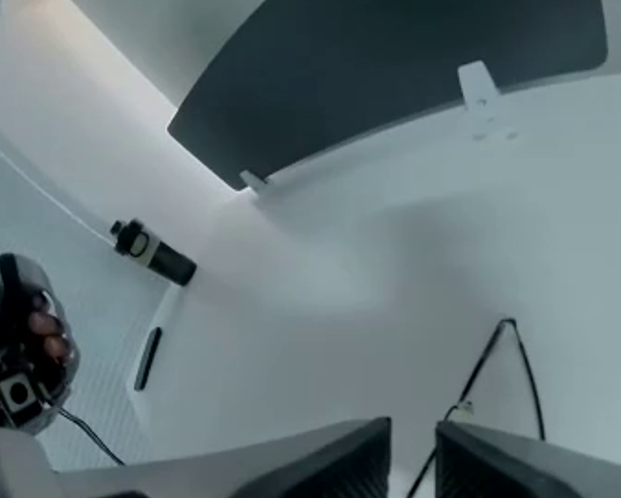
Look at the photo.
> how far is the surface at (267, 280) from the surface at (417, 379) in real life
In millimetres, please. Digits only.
272
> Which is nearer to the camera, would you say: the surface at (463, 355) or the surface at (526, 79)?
surface at (463, 355)
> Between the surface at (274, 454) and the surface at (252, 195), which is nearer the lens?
surface at (274, 454)
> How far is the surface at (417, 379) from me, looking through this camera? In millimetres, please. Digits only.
164
